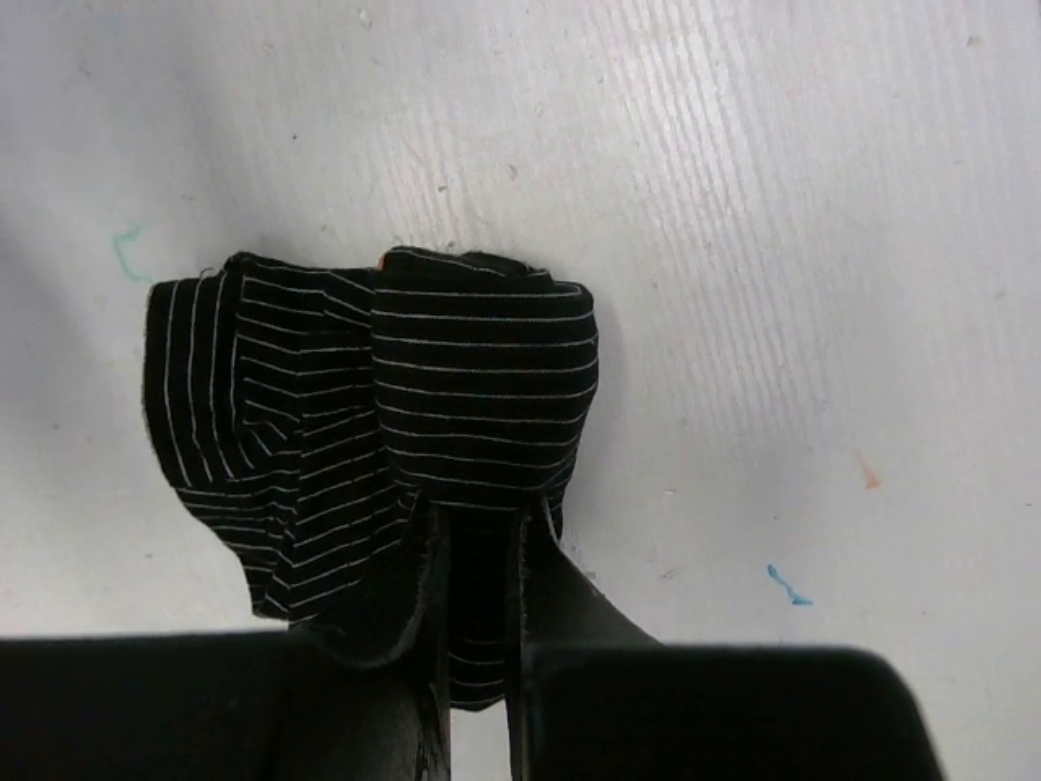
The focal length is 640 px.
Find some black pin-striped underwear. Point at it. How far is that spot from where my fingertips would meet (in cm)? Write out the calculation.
Where the fingertips would meet: pixel (495, 500), depth ≈ 14.8 cm
Black pin-striped underwear: pixel (319, 397), depth ≈ 14.4 cm
Ahead = object depth − fingertip depth = 14.4 − 14.8 = -0.4 cm
Right of the fingertips ≈ -4.0 cm
Down from the fingertips ≈ -2.4 cm
Total distance = √(ahead² + right² + down²) = √((-0.4)² + (-4.0)² + (-2.4)²) = 4.7 cm
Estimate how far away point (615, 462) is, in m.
0.162
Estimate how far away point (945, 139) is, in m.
0.144
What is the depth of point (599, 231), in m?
0.150
